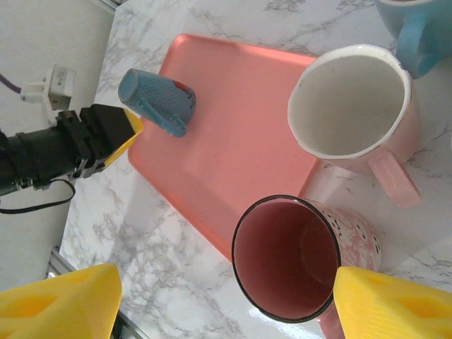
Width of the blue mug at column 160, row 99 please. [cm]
7.3
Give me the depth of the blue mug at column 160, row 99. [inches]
16.6
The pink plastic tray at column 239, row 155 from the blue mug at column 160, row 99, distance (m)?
0.151
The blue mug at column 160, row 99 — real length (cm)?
12.0
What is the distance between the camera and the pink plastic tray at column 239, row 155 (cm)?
38.6
